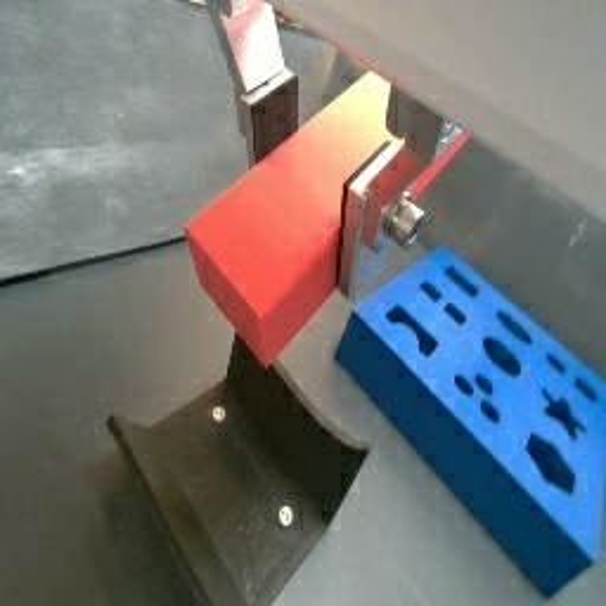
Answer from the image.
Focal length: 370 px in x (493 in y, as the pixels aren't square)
Estimate the distance from the camera to the surface at (57,240).
A) 48.0 cm
B) 70.9 cm
C) 104.8 cm
D) 32.5 cm
-> D) 32.5 cm
Is it the case that the surface at (479,564) lies farther from the camera than the surface at (131,110)?
A) No
B) Yes
-> A) No
From the camera, how far is the surface at (143,543)?
A) 7.3 cm
B) 12.7 cm
C) 22.2 cm
D) 4.2 cm
-> C) 22.2 cm
